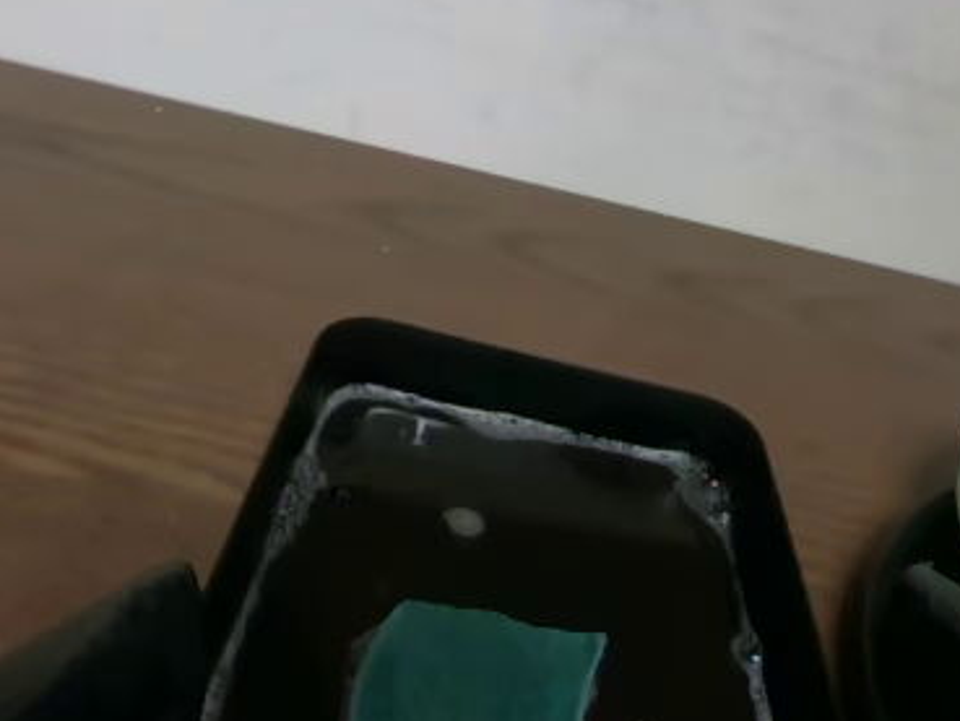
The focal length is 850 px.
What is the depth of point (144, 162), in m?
0.469
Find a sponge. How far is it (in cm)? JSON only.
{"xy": [474, 696], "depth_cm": 25.4}
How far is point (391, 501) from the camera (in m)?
0.307
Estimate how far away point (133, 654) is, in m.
0.079
